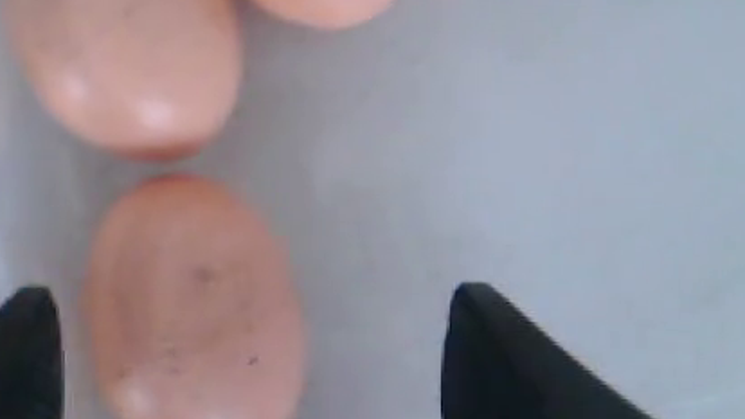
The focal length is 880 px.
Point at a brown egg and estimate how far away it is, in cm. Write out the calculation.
Location: (191, 297)
Edge pixels: (93, 348), (300, 307)
Size in the image = √((300 - 93)² + (348 - 307)²) = 211 px
Real size ≈ 3.9 cm
Depth = focal length · real size / size in the image = 880 · 3.9 / 211 = 16.3 cm
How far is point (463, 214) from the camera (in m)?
0.204
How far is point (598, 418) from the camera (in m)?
0.084
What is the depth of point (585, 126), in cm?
20.4
